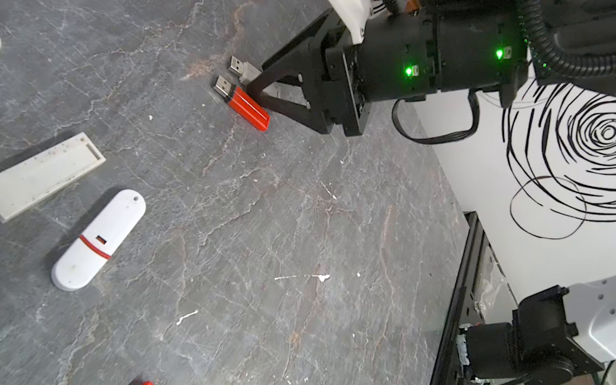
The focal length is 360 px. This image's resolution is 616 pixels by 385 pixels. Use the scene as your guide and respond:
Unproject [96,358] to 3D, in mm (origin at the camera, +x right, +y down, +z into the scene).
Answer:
(-104, 77, 179)

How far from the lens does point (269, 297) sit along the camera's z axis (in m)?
0.271

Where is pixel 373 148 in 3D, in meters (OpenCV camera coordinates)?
(0.085, -0.052, 0.472)

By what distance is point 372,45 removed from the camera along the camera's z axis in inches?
10.36

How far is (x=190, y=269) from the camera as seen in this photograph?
9.11 inches

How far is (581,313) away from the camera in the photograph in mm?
368

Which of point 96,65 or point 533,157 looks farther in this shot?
point 533,157

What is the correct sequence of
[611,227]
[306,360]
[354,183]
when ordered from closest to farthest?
1. [306,360]
2. [354,183]
3. [611,227]

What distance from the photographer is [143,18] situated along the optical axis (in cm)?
26.8

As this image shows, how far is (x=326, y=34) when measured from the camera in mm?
269

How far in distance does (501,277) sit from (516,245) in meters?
0.067

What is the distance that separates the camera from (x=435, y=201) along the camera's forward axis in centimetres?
57.7

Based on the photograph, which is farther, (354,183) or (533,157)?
(533,157)

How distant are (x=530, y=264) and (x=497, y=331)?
0.344 meters

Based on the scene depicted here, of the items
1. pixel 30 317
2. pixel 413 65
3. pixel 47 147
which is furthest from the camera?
pixel 413 65

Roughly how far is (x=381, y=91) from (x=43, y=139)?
8.48 inches

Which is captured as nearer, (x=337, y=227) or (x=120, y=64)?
(x=120, y=64)

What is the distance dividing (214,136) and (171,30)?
0.081 metres

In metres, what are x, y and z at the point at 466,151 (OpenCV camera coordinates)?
(0.300, -0.071, 0.680)

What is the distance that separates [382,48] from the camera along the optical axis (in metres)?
0.261

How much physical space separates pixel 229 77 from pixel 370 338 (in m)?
0.258

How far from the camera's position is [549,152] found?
617 millimetres

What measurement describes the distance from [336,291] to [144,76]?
223mm
